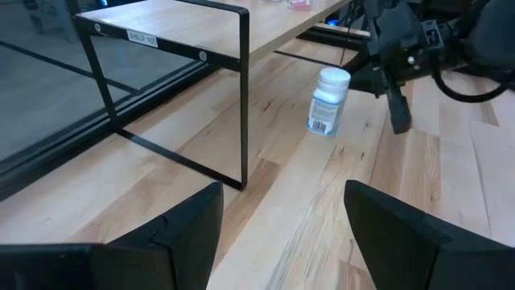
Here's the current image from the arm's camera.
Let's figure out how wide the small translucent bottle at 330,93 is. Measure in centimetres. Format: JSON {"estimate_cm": 4.1}
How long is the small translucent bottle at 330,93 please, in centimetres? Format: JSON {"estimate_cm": 8.9}
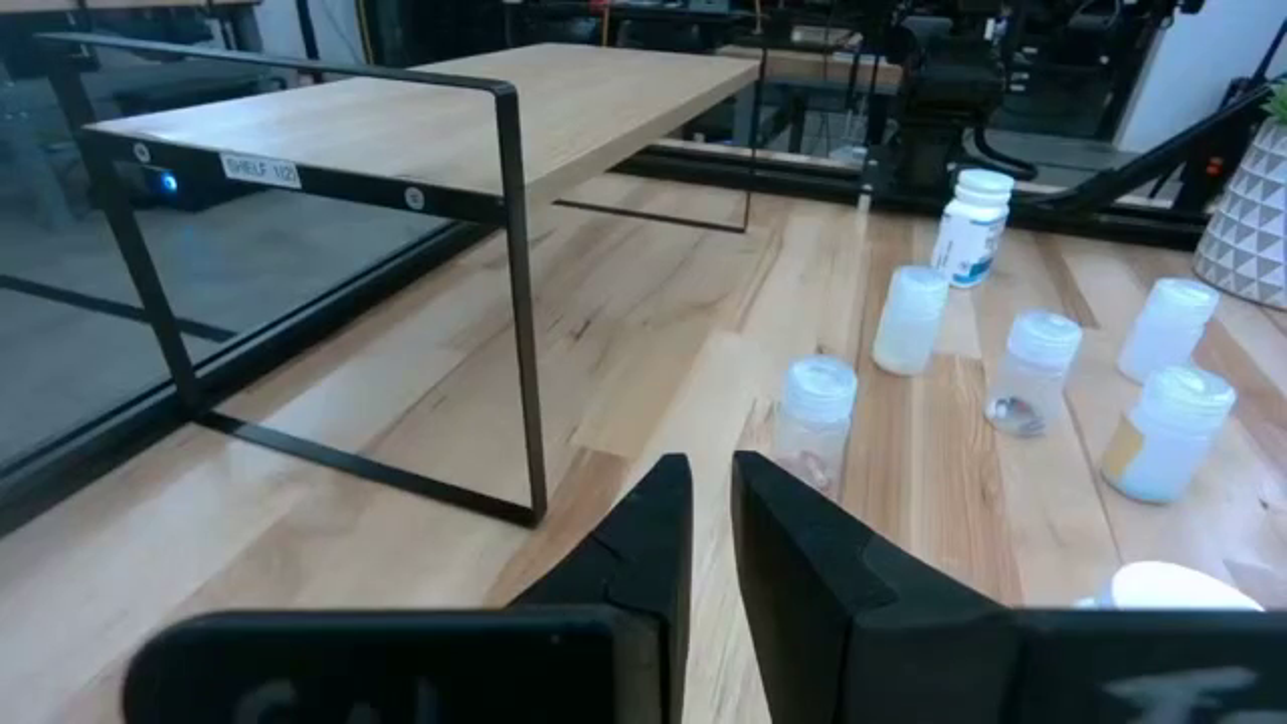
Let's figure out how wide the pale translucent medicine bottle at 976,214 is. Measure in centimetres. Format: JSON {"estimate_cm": 4.6}
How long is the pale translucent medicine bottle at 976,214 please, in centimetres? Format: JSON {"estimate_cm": 8.7}
